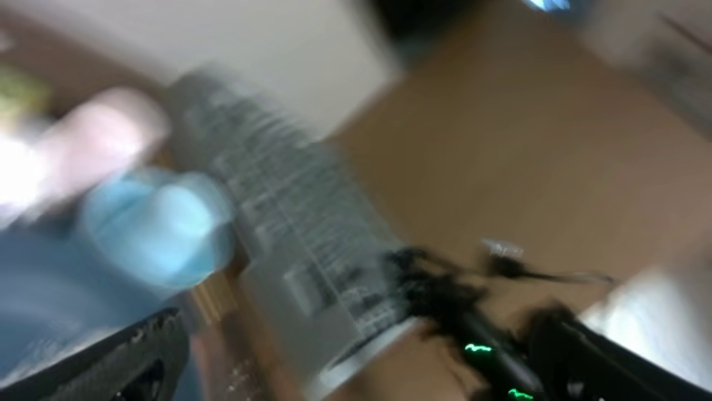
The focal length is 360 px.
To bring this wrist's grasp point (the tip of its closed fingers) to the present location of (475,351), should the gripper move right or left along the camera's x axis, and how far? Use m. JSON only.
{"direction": "right", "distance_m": 0.123}

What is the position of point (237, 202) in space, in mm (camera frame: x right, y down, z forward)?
(-158, 1, 470)

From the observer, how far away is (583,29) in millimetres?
895

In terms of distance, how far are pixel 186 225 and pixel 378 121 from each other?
822 millimetres

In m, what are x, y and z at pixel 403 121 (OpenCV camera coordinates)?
(0.125, -0.223, 1.018)

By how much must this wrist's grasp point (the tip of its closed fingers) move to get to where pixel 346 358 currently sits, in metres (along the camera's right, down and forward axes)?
(-0.013, 0.143, 0.312)

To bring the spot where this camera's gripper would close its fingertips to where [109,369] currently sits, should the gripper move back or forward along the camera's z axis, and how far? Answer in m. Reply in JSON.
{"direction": "back", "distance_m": 0.029}

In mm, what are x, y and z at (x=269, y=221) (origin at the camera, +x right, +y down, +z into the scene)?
(-112, 25, 454)

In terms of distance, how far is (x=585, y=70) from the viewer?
876 mm

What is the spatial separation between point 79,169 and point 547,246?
0.86m

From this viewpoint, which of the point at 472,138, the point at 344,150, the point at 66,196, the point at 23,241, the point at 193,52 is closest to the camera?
the point at 23,241

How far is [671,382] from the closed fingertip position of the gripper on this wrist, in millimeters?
64

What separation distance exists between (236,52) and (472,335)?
2.095 ft

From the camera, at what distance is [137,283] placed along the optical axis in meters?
0.27

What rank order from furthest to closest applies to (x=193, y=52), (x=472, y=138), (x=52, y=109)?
1. (x=472, y=138)
2. (x=193, y=52)
3. (x=52, y=109)

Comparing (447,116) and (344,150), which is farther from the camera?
(344,150)

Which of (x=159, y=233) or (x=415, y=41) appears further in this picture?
(x=415, y=41)

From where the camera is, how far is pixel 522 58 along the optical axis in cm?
93.1

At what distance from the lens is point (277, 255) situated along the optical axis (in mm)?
439

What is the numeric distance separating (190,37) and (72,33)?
170 millimetres

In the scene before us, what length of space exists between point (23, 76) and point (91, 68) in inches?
4.63

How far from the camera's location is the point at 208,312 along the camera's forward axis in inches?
13.91

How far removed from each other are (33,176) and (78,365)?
0.28 metres

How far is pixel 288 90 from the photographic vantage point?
0.86 metres

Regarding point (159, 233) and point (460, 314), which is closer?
point (159, 233)

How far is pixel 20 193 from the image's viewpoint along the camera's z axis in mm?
250

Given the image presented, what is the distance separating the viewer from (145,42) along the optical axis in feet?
1.90
